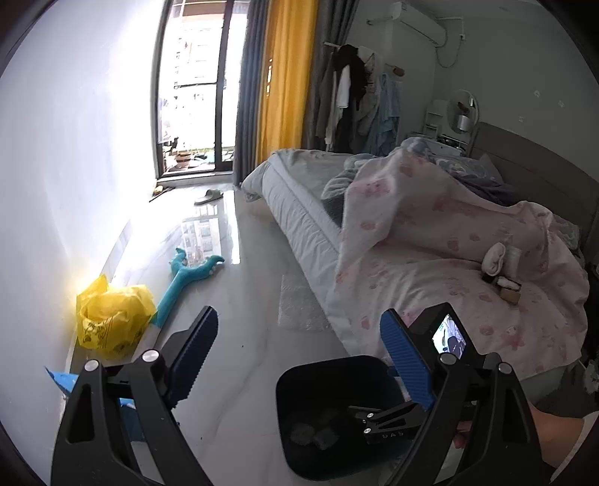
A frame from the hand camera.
Please give distance of the yellow plastic bag at column 109, row 318 from the slipper at column 209, row 195.
131.4 cm.

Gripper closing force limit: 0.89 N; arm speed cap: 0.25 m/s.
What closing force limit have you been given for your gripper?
My gripper's closing force limit is 0.89 N.

In three-dimensional space, how far apart are the spot at pixel column 451, row 245 and the bin at column 300, row 378?
39.2 cm.

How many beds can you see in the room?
One bed.

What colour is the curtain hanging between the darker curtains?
It is yellow.

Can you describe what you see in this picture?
I see a bedroom with an unmade bed, a shiny tiled floor with a plastic bag and a dark open container on it, and a glass door with curtains at the far end, with gripper parts in the foreground.

the depth at the spot at pixel column 462, row 138?
179.8 cm.

what is distance of the point at column 300, row 303 to the camera
87.1 cm.

